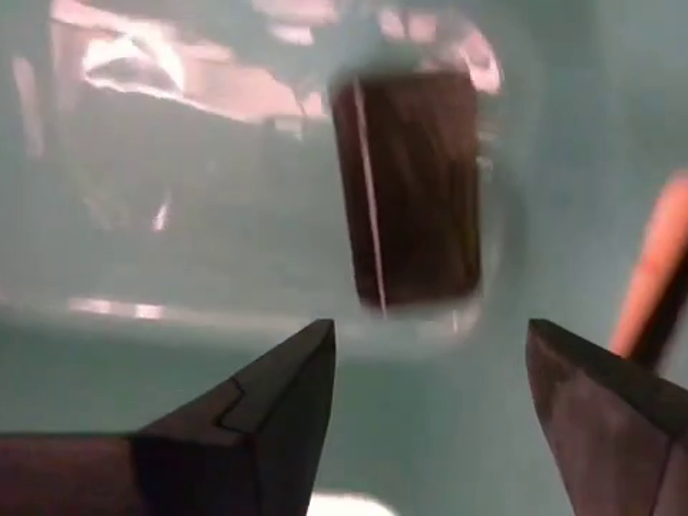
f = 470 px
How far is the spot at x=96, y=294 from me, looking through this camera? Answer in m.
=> About 0.210 m.
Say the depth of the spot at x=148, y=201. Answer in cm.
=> 19.5 cm or so.
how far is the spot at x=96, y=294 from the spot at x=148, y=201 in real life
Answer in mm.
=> Close to 49 mm.
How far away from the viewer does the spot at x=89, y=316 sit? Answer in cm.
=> I'd estimate 21.3 cm.
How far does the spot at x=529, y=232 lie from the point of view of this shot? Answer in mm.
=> Roughly 187 mm.
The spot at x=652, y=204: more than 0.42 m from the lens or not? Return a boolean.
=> False
